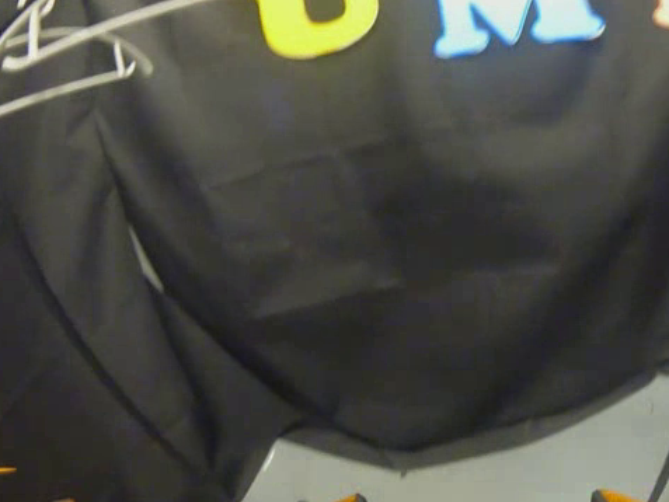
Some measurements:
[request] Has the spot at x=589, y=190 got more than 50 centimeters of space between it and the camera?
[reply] yep
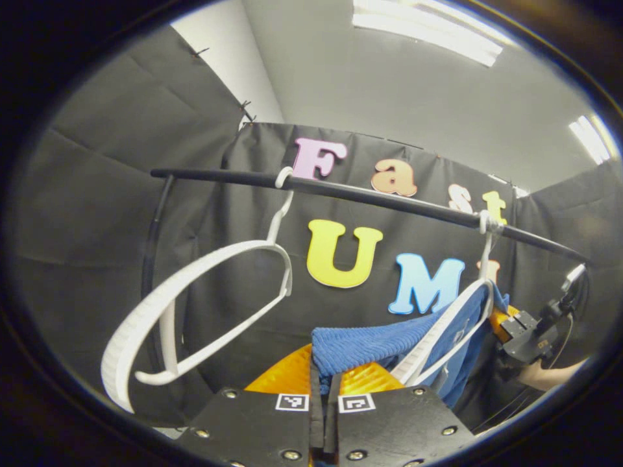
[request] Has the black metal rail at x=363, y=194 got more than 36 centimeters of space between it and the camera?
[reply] nope
